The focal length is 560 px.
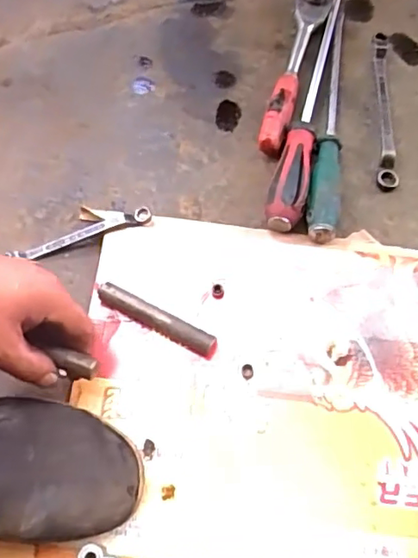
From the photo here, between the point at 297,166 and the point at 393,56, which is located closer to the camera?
the point at 297,166

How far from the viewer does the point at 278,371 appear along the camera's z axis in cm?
47.8

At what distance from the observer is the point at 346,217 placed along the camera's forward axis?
0.537 metres

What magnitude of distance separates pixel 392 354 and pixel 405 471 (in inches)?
3.67

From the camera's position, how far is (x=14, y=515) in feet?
1.277

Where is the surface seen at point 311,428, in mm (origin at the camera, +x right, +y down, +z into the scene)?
(84, 121, 464)

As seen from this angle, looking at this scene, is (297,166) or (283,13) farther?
(283,13)

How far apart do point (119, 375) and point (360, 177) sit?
305mm

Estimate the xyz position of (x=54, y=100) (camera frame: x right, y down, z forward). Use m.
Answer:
(-0.163, -0.189, 0.593)

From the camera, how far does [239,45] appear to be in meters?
0.639

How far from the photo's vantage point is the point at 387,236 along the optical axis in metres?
0.535

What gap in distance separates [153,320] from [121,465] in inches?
4.66

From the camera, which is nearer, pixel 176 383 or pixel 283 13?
pixel 176 383

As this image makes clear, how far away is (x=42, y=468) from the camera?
402 mm

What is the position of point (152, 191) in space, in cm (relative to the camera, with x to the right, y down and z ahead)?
(-5.5, -8.6, 55.0)

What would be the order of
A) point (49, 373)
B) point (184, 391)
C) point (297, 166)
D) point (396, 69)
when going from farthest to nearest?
point (396, 69) → point (297, 166) → point (184, 391) → point (49, 373)

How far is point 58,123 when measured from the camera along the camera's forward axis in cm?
58.7

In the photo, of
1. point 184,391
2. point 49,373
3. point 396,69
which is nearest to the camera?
point 49,373

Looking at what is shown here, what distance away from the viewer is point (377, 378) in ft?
1.555

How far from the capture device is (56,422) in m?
0.428

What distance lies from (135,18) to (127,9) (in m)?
0.028

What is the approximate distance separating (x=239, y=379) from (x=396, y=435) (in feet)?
0.439

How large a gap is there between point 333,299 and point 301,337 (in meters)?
0.048
